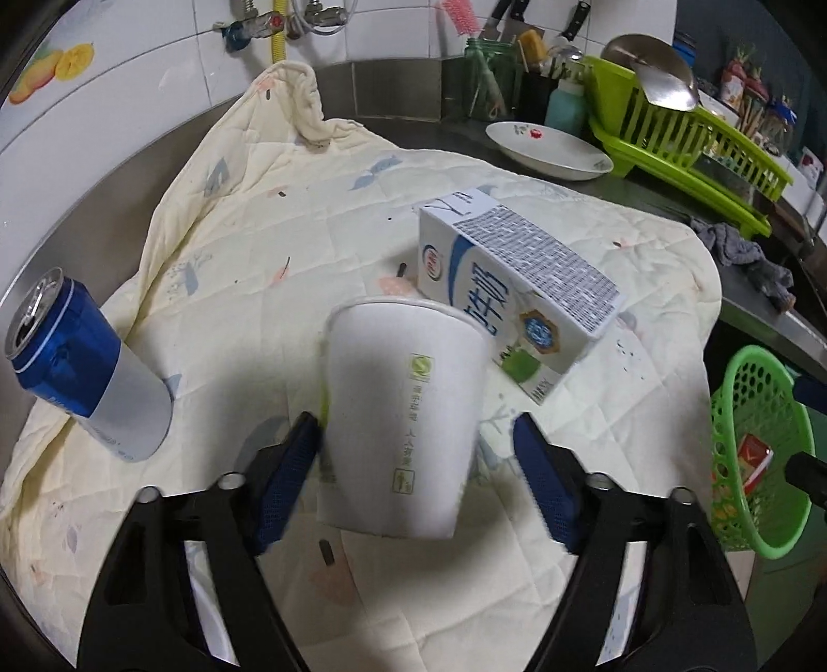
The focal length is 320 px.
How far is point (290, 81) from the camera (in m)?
0.257
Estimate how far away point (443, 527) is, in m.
0.094
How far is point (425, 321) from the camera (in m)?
0.113
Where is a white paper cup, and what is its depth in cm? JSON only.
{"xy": [406, 365], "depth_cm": 10.6}
